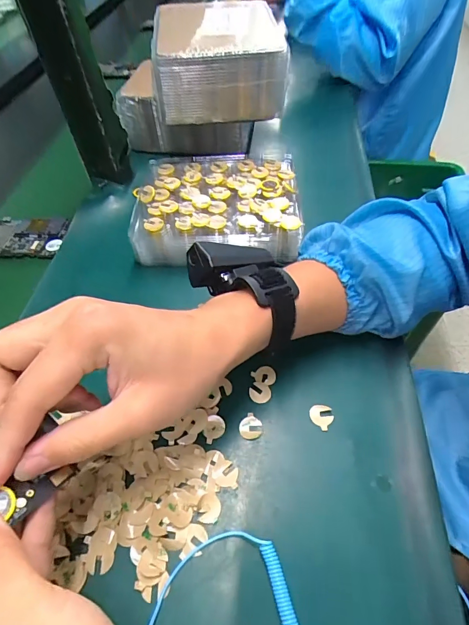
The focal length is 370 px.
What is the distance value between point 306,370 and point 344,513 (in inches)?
4.22

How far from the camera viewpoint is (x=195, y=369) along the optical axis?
8.30 inches

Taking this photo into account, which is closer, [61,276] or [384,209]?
[384,209]

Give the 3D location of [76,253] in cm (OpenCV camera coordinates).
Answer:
(-18.1, -6.7, 42.1)

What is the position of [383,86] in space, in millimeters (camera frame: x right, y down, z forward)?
(274, -416, 679)

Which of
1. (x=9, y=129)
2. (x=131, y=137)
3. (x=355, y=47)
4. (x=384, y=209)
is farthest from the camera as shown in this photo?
(x=9, y=129)

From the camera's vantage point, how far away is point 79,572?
0.747ft

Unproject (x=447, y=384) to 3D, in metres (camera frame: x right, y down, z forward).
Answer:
(0.265, 0.090, 0.459)

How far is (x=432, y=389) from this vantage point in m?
0.457

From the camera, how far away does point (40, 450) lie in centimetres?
18.7

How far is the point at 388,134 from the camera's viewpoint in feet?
2.575

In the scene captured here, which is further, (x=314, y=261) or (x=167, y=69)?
(x=167, y=69)

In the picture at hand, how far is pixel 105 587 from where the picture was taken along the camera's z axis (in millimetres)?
223

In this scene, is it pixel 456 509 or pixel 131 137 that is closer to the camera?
pixel 456 509

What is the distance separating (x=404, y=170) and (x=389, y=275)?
574 millimetres

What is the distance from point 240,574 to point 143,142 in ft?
1.701

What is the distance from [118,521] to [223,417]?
3.84 inches

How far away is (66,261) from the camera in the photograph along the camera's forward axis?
417mm

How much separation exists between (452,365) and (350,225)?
3.329 ft

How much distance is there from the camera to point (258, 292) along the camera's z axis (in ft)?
0.818

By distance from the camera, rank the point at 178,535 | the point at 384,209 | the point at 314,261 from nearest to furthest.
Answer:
the point at 178,535 < the point at 314,261 < the point at 384,209

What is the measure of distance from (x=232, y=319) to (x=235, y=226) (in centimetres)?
16.2

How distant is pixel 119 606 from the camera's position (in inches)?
8.51
